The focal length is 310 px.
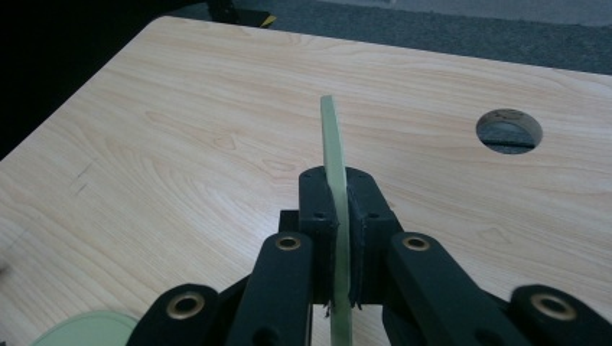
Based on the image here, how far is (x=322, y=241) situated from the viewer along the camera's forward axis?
0.078 metres

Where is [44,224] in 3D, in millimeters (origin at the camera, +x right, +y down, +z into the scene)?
(-282, 56, 336)

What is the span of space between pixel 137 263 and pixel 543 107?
385 mm

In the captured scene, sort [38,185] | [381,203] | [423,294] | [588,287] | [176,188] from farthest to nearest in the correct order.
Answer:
[38,185] → [176,188] → [588,287] → [381,203] → [423,294]

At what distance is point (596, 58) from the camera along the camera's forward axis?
37.95 inches

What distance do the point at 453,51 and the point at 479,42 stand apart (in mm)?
94

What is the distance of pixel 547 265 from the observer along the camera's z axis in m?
0.207

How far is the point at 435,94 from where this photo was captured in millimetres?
305

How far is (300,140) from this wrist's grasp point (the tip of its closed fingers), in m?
0.206

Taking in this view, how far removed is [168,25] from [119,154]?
0.257 metres

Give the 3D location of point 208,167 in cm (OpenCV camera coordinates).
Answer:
(-10.0, -0.5, 32.4)

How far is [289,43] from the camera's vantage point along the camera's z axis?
40.2 cm

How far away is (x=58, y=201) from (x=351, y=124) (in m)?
0.334

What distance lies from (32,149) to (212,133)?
267 mm

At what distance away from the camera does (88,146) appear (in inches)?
15.30

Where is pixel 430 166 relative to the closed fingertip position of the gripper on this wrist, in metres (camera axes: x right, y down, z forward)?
(0.098, -0.012, 0.154)

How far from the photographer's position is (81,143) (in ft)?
1.294

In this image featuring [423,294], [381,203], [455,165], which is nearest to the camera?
[423,294]

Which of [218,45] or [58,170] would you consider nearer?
[58,170]

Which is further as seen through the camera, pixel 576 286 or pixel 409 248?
pixel 576 286

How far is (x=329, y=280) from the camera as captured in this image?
0.080 meters

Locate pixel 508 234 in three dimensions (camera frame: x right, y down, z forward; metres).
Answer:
(0.146, 0.044, 0.224)

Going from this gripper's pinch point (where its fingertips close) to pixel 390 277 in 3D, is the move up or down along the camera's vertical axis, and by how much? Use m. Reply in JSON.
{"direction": "down", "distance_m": 0.019}

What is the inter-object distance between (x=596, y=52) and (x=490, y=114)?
3.486ft

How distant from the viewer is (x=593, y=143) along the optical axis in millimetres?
244

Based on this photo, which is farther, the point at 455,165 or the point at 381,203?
the point at 455,165

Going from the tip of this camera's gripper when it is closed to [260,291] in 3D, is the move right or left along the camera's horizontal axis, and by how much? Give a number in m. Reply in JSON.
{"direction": "left", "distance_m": 0.017}
